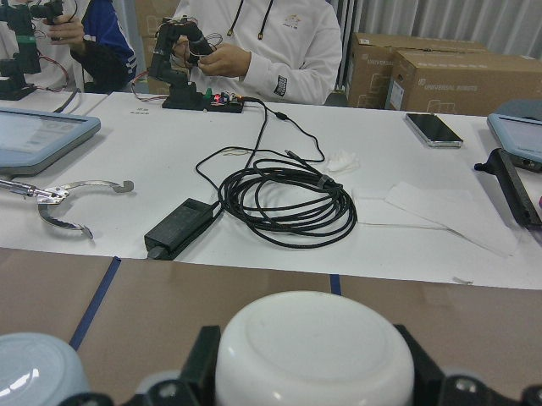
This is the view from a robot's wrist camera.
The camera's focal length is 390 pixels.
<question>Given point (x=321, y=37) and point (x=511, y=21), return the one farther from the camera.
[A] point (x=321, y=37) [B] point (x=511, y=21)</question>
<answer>[B] point (x=511, y=21)</answer>
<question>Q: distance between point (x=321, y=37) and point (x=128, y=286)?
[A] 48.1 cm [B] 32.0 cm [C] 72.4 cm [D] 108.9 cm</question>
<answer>[D] 108.9 cm</answer>
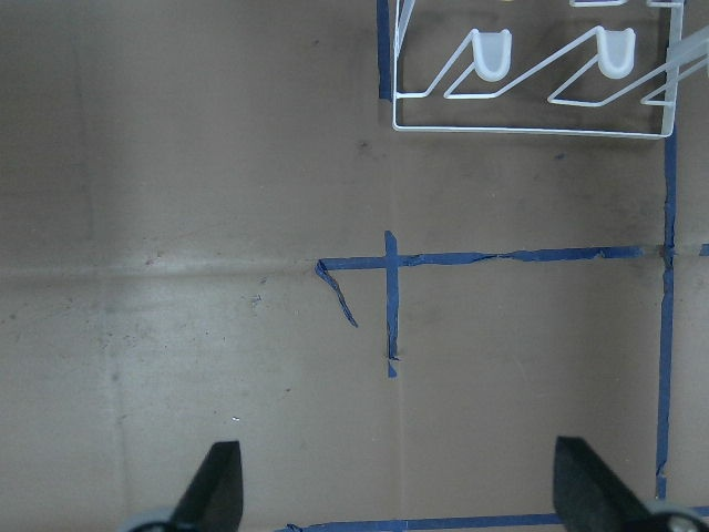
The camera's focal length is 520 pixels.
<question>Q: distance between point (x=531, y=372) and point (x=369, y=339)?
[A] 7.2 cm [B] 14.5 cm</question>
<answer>[B] 14.5 cm</answer>
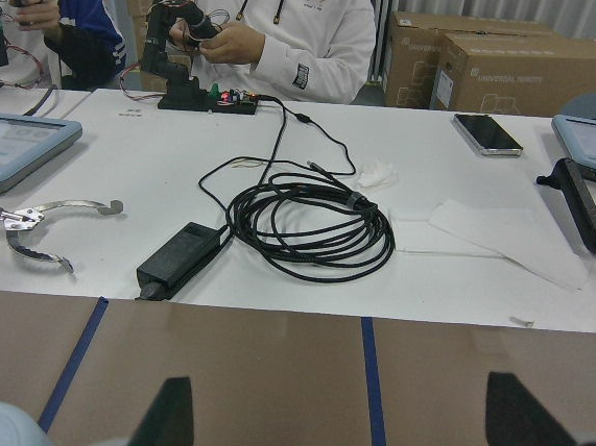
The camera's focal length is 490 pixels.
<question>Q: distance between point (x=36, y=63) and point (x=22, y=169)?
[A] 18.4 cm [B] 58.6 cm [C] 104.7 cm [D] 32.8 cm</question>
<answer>[B] 58.6 cm</answer>
